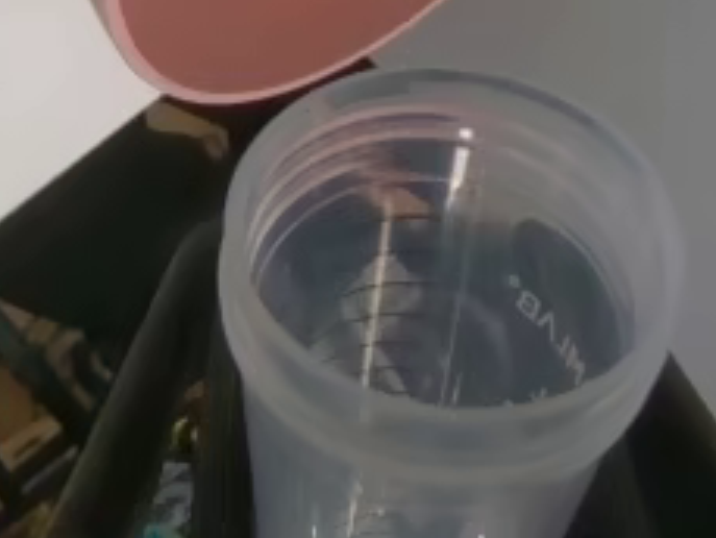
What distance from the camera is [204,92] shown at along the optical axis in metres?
0.212

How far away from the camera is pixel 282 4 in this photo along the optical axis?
0.246 meters

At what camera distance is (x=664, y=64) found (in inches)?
17.94

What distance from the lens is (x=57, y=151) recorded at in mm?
348

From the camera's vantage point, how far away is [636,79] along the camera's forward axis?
0.470m

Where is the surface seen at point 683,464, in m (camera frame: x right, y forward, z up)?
(0.029, 0.092, -0.018)

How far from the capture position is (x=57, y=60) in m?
0.306

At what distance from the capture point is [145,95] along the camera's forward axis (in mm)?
357

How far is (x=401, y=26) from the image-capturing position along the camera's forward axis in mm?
257

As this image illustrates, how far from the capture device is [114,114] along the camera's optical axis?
355mm
